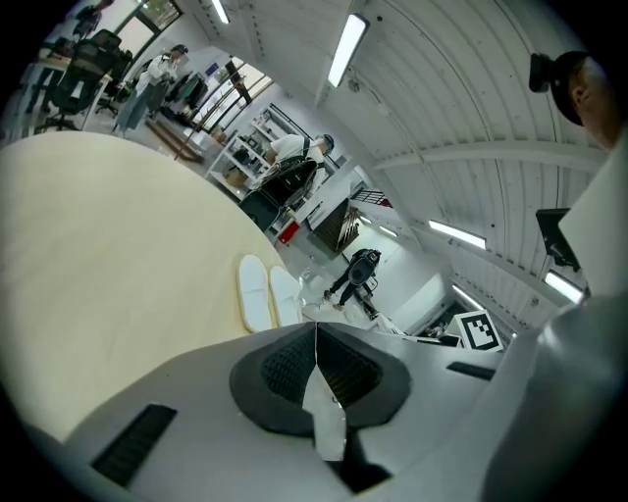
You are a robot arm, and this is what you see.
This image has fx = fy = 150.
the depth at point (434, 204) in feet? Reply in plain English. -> Roughly 8.7 feet.
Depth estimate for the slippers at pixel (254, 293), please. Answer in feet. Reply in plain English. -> About 1.1 feet from the camera.
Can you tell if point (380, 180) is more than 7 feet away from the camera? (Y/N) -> Y
